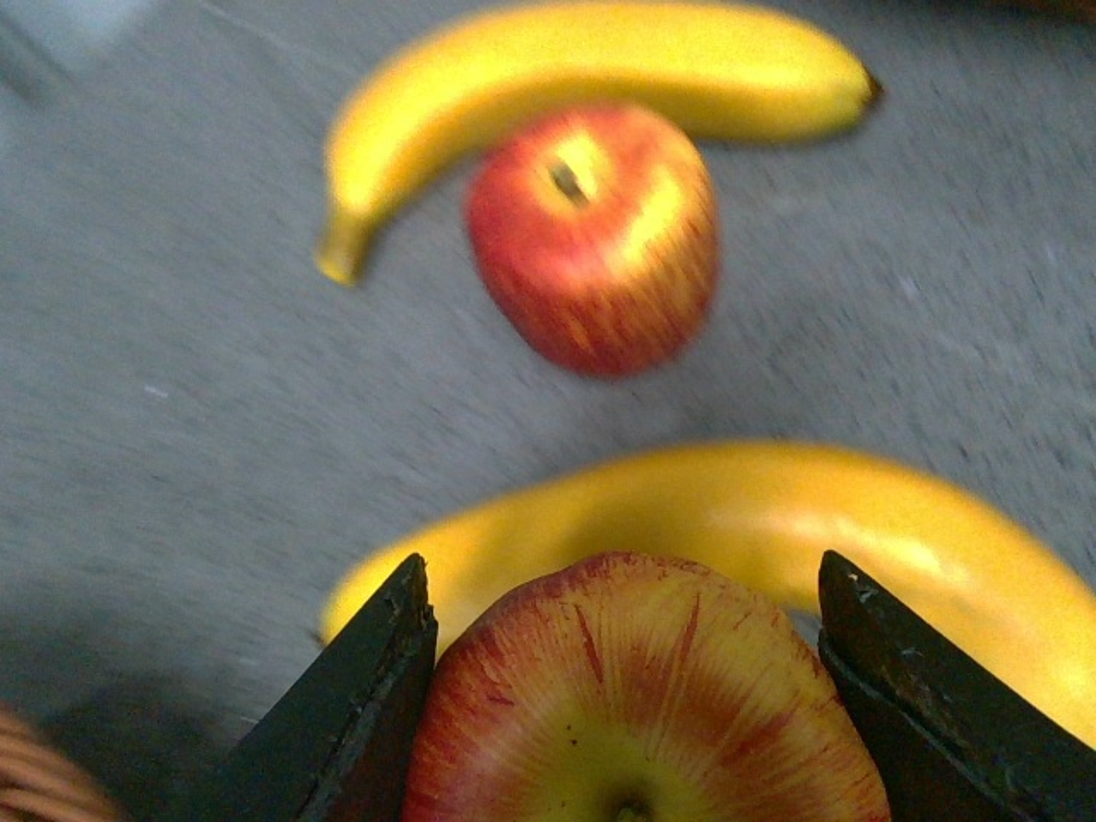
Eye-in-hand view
- The brown wicker basket at (43, 788) doesn't move. Which way, right or left, does the dark red apple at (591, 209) need to travel in the image to reach it?
A. left
B. right
- A. left
- Is the dark red apple narrow enough to fit between gripper fingers that open to 8.5 cm?
A. No
B. Yes
- B. Yes
- Pretend the robot grabs the brown wicker basket at (43, 788) and brings it to the curved yellow banana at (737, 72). Does the gripper carry it left or right in the frame?
A. left
B. right
- B. right
- To reach the curved yellow banana, which is stationary, would the brown wicker basket at (43, 788) move closer to the camera or farther from the camera?
A. farther
B. closer
- A. farther
- What vertical direction in the picture is the curved yellow banana from the dark red apple, up or down?
A. up
B. down
- A. up
- To land on the brown wicker basket at (43, 788), should the curved yellow banana move up or down on screen?
A. up
B. down
- B. down
